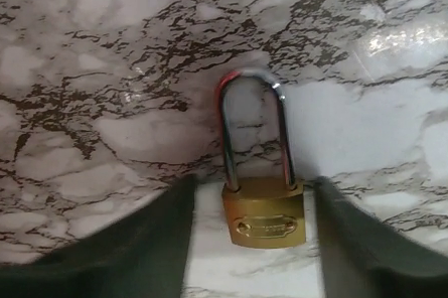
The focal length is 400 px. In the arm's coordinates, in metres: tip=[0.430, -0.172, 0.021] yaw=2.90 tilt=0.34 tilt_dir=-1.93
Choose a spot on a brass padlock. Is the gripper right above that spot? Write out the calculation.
Brass padlock: pixel (264, 210)
Going straight down, the gripper lands at: (254, 182)
Error right in the image ≈ 0.004 m
Error up in the image ≈ -0.006 m
Image right, in the arm's axes = (cos(yaw), sin(yaw)) = (cos(2.90), sin(2.90)) = (-0.971, 0.239)
Image up, in the arm's axes = (-sin(yaw), cos(yaw)) = (-0.239, -0.971)
Move = error right × image right + error up × image up = 0.004 × (-0.971, 0.239) + (-0.006) × (-0.239, -0.971) = (-0.002, 0.007) m
Target = tip + move = (0.430, -0.172) + (-0.002, 0.007) = (0.428, -0.165) m
Length of the move = √((-0.002)² + 0.007²) = 0.007 m
Lined up (within 0.02 m)? 0.007 < 0.02, so yes
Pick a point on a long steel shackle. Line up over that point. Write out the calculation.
Long steel shackle: pixel (250, 123)
Going straight down, the gripper lands at: (254, 182)
Error right in the image ≈ -0.001 m
Error up in the image ≈ 0.024 m
Image right, in the arm's axes = (cos(yaw), sin(yaw)) = (cos(2.90), sin(2.90)) = (-0.971, 0.239)
Image up, in the arm's axes = (-sin(yaw), cos(yaw)) = (-0.239, -0.971)
Move = error right × image right + error up × image up = -0.001 × (-0.971, 0.239) + 0.024 × (-0.239, -0.971) = (-0.005, -0.024) m
Target = tip + move = (0.430, -0.172) + (-0.005, -0.024) = (0.425, -0.196) m
Length of the move = √((-0.005)² + (-0.024)²) = 0.025 m
Lined up to begin with (within 0.02 m)? 0.025 ≥ 0.02, so no
